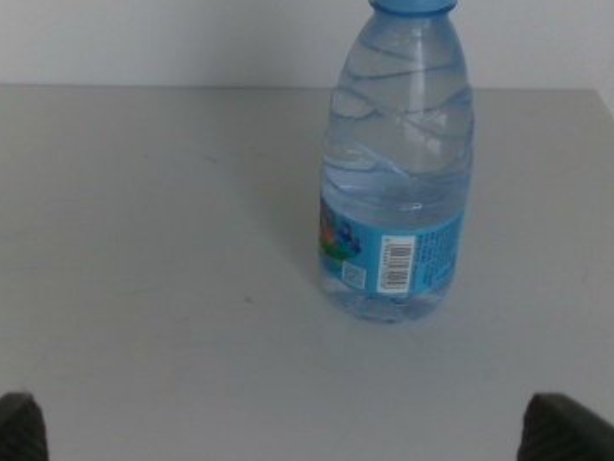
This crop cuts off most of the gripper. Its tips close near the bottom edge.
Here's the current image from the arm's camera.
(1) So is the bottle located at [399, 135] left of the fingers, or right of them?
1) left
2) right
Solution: 2) right
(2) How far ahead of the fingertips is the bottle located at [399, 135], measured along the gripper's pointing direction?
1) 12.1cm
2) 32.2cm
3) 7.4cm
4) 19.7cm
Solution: 4) 19.7cm
